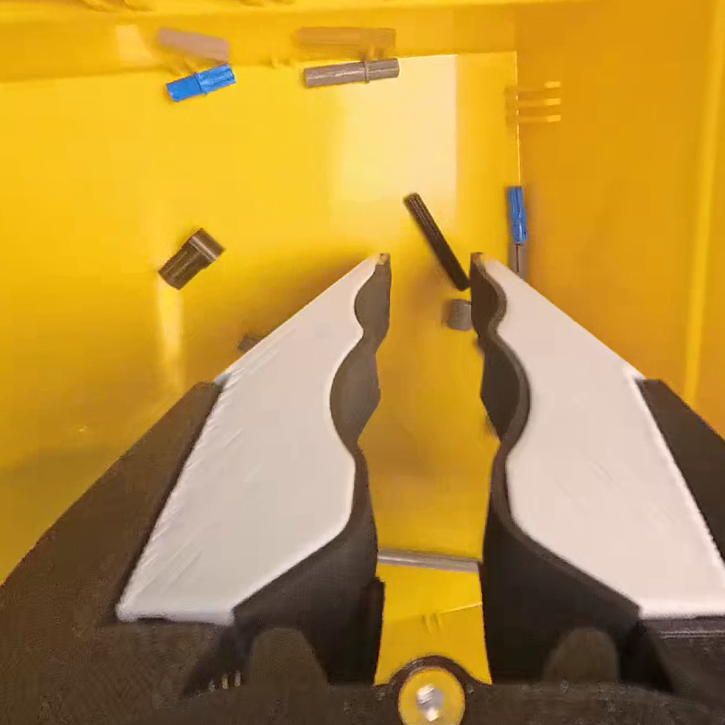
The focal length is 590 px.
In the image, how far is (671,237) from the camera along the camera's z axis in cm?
10.2

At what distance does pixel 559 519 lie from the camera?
0.071m

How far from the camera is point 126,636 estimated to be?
66 mm

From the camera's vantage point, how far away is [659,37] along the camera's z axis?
0.307ft

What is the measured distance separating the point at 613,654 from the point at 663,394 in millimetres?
44

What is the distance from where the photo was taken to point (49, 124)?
0.147 meters

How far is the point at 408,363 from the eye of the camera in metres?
0.178

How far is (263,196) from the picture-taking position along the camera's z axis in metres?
0.157

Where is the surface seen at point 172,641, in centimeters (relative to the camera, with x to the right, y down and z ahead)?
(-1.8, 2.7, 6.5)

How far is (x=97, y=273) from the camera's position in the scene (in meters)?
0.161

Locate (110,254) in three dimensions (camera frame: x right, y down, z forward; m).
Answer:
(-0.062, -0.029, 0.160)

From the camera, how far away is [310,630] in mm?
75

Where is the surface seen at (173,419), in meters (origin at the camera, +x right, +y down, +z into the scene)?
(-0.027, 0.007, 0.092)
